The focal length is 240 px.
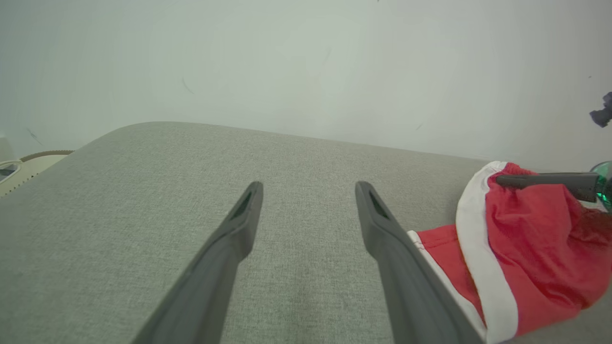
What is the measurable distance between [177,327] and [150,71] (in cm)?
59.8

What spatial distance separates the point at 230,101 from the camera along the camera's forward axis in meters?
0.535

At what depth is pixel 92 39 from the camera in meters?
0.471

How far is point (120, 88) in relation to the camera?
522 millimetres

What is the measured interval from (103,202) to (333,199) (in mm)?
226

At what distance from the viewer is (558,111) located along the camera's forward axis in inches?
20.84

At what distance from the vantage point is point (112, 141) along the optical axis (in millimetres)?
329

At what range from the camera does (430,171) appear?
33.4 centimetres

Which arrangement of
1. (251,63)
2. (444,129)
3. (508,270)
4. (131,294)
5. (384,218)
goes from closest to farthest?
(384,218)
(131,294)
(508,270)
(251,63)
(444,129)

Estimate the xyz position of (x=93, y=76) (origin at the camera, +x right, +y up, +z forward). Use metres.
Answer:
(-0.473, 0.199, 0.509)

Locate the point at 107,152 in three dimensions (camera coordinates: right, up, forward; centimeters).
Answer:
(-25.7, 1.5, 30.0)

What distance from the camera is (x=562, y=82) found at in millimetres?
497

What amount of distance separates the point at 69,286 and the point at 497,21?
726 millimetres

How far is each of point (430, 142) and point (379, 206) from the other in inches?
22.55

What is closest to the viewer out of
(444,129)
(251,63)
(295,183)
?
(295,183)

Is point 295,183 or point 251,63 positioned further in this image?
point 251,63

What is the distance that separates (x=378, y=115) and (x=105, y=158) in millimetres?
510

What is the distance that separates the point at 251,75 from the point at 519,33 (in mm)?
563

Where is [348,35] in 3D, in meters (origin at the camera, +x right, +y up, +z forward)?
(0.090, 0.261, 0.466)

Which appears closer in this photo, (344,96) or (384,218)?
(384,218)

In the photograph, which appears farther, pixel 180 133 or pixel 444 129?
pixel 444 129

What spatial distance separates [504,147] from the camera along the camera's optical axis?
0.581 meters

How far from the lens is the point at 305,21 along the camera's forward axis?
1.494 feet
